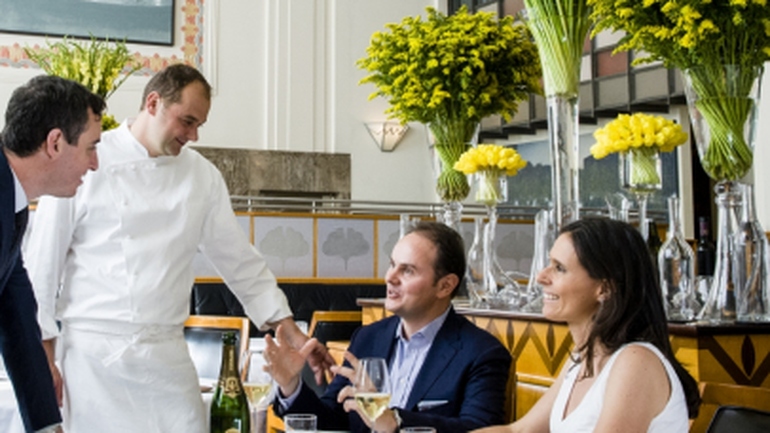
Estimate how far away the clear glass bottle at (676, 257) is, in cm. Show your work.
Endpoints: (670, 196), (681, 321)
True span ~ 34.0 cm
Span in pixels = sqrt((681 - 670)**2 + (321 - 196)**2) = 125 px
Focal length ~ 1130 px
Depth = focal length * true span / span in pixels = 1130 * 34.0 / 125 = 307.4 cm
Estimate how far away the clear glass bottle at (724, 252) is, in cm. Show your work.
Endpoints: (720, 182), (717, 320)
True span ~ 36.0 cm
Span in pixels = sqrt((720 - 717)**2 + (320 - 182)**2) = 138 px
Depth = focal length * true span / span in pixels = 1130 * 36.0 / 138 = 294.8 cm
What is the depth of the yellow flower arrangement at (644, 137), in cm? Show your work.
Endpoints: (591, 147), (687, 138)
True span ~ 26.7 cm
Span in pixels = sqrt((687 - 591)**2 + (147 - 138)**2) = 96 px
Depth = focal length * true span / span in pixels = 1130 * 26.7 / 96 = 314.3 cm
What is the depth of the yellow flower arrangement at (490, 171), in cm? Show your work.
Endpoints: (509, 147), (476, 200)
True span ~ 20.8 cm
Span in pixels = sqrt((509 - 476)**2 + (200 - 147)**2) = 62 px
Depth = focal length * true span / span in pixels = 1130 * 20.8 / 62 = 379.1 cm
